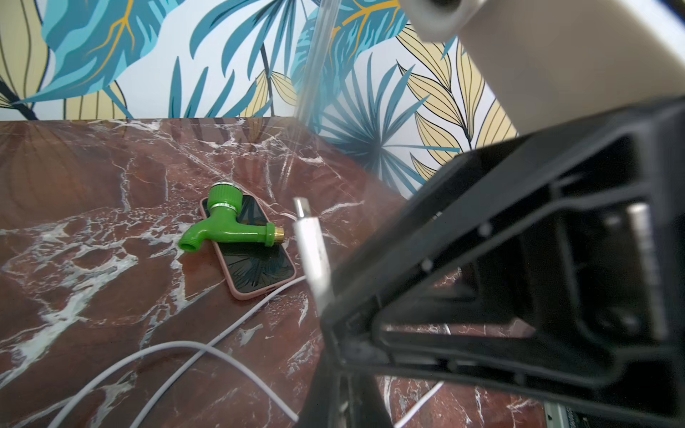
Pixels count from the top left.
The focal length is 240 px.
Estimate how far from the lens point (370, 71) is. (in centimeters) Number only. 61.6
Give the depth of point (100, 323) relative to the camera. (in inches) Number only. 7.6
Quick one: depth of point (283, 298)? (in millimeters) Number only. 271
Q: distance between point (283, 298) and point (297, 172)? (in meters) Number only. 0.270
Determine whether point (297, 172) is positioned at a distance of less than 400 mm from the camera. no
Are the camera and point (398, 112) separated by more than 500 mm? yes
